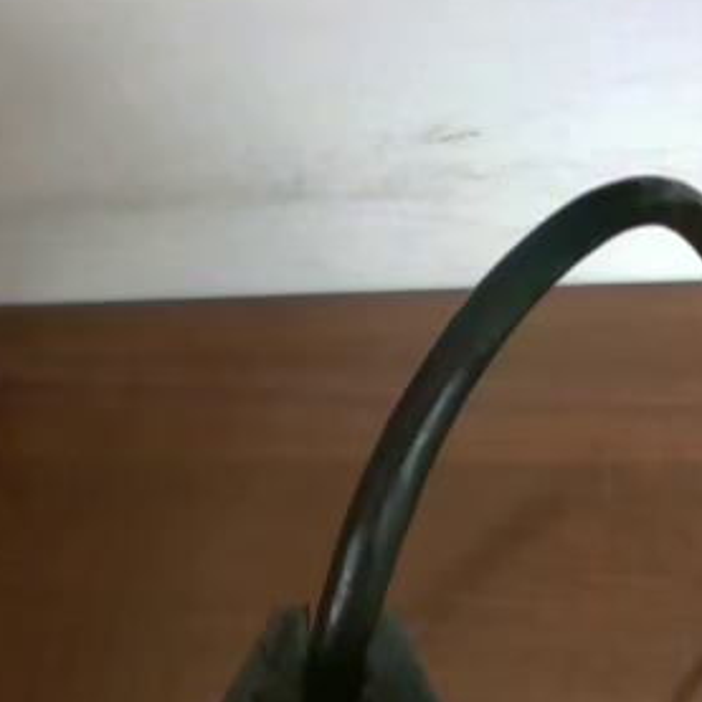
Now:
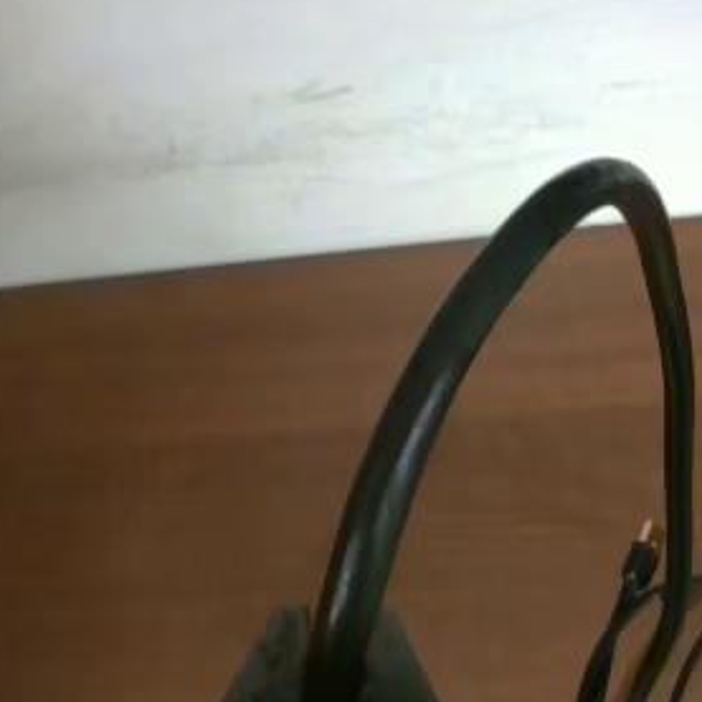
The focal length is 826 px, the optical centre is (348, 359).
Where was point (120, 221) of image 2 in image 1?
[239, 246]
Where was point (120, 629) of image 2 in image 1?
[209, 639]
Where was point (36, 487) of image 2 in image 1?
[139, 494]
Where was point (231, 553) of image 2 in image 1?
[322, 576]
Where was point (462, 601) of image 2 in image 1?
[551, 646]
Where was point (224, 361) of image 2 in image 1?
[327, 387]
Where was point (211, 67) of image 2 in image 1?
[346, 104]
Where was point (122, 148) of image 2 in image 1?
[252, 176]
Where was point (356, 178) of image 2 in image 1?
[472, 219]
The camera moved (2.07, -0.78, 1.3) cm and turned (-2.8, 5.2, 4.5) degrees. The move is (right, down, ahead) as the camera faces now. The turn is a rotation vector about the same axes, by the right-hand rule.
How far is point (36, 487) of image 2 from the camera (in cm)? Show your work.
Same point in image 1: (139, 494)
Lens distortion: small
Corrected for the turn = (139, 494) rotated by (2.8, -5.2, -4.5) degrees = (69, 475)
Disparity in x = 69 - 36 = 33 px
Pixels from centre = 69 - 348 = -279 px
Depth = (focal length * move right - pixels from centre * move ahead) / disparity = (826 * 2.07 - (-279) * 1.3) / 33 = (1709.82 - (-362.7)) / 33 = 2072.52 / 33 = 62.8 cm
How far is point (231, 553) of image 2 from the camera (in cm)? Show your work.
Same point in image 1: (322, 576)
Lens distortion: small
Corrected for the turn = (322, 576) rotated by (2.8, -5.2, -4.5) degrees = (263, 539)
Disparity in x = 263 - 231 = 32 px
Pixels from centre = 263 - 348 = -85 px
Depth = (focal length * move right - pixels from centre * move ahead) / disparity = (826 * 2.07 - (-85) * 1.3) / 32 = (1709.82 - (-110.5)) / 32 = 1820.32 / 32 = 56.9 cm
